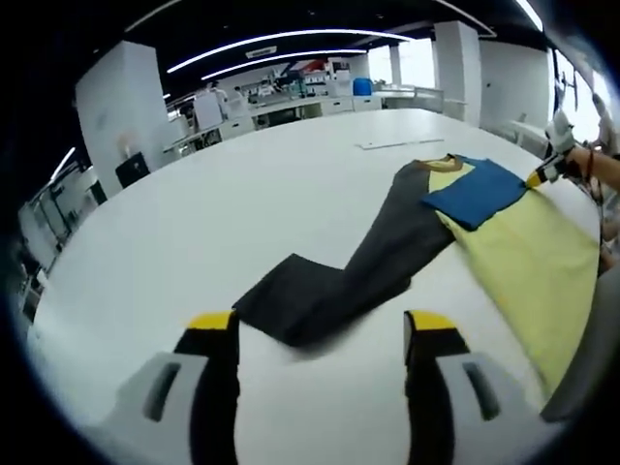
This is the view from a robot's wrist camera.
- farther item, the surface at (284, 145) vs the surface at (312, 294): the surface at (284, 145)
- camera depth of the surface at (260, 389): 4.7 inches
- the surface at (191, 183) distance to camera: 19.7 inches
